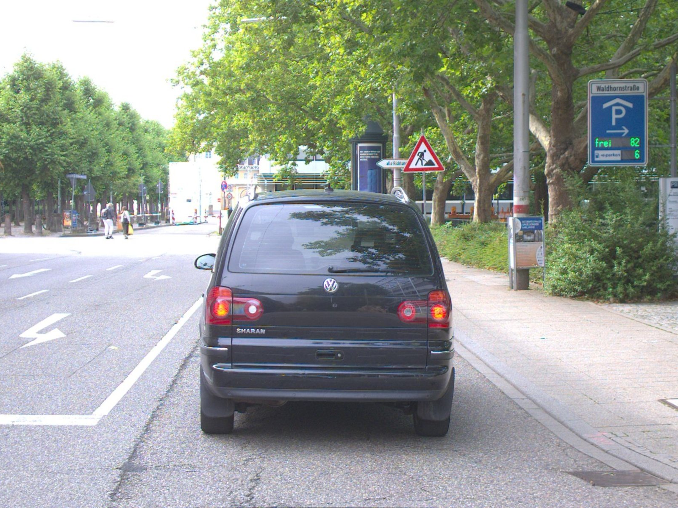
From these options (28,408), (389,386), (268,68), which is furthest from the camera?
(268,68)

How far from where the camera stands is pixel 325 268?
30.2ft

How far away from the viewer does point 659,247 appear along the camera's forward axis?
2284 cm

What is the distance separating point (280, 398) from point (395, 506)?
1296 mm

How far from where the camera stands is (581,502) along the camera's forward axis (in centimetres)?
828

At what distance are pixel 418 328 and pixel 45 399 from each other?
422cm

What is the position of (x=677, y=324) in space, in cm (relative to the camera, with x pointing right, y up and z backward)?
(439, -91, -1893)

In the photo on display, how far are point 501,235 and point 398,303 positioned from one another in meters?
27.0

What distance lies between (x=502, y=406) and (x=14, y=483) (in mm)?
4895

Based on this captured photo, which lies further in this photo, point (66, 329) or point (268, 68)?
point (268, 68)

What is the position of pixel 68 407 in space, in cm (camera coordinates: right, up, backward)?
(-217, -123, -1165)

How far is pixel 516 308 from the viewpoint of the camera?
21517 millimetres

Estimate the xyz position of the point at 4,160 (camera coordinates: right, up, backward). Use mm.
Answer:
(-17820, 4983, -77140)

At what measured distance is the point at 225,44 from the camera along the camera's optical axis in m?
61.8

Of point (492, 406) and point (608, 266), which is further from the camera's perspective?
point (608, 266)

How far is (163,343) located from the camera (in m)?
16.9

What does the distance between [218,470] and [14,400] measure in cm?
352

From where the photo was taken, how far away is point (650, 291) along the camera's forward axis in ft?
75.0

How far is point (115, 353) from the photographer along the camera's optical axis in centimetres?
1570

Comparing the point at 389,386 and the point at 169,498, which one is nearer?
the point at 169,498

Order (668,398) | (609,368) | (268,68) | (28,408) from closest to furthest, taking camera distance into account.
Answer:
(28,408), (668,398), (609,368), (268,68)

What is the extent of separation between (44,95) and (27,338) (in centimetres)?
6211

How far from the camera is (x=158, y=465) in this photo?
9199mm
